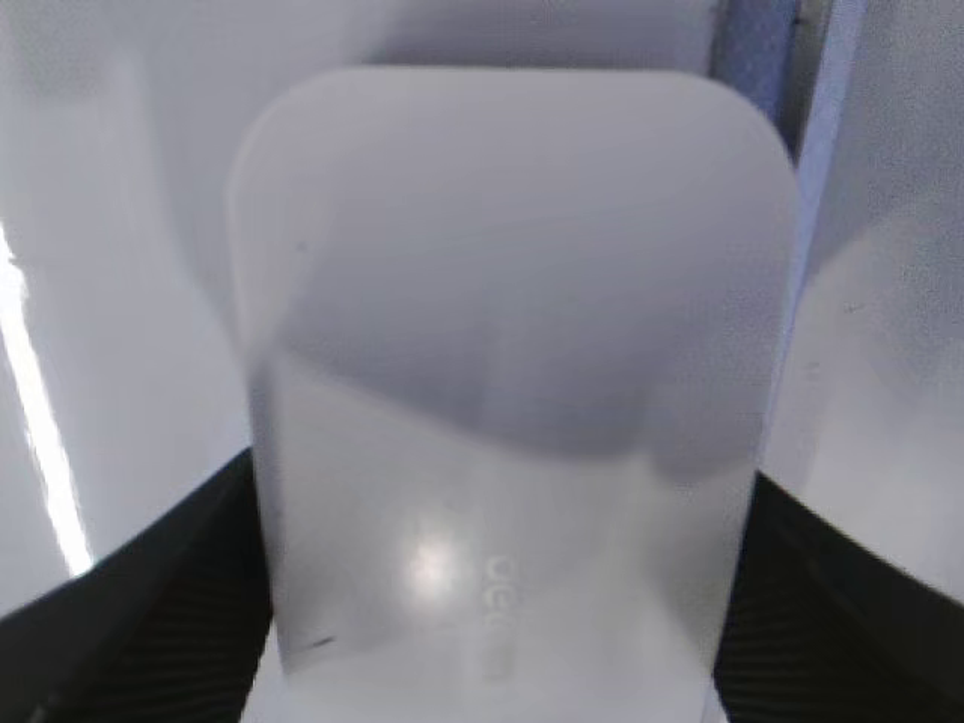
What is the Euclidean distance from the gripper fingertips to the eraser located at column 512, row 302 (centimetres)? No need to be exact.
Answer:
The fingertips are 4 centimetres from the eraser located at column 512, row 302.
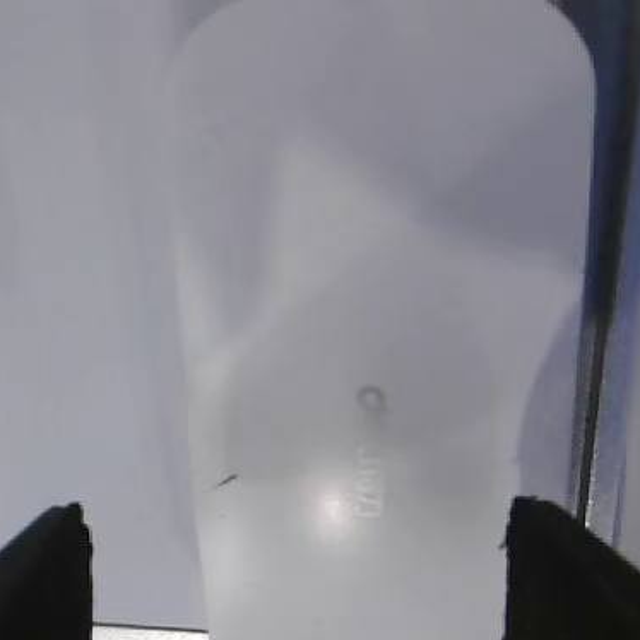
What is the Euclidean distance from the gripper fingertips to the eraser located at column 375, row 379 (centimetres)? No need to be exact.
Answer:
The fingertips are 3 centimetres from the eraser located at column 375, row 379.
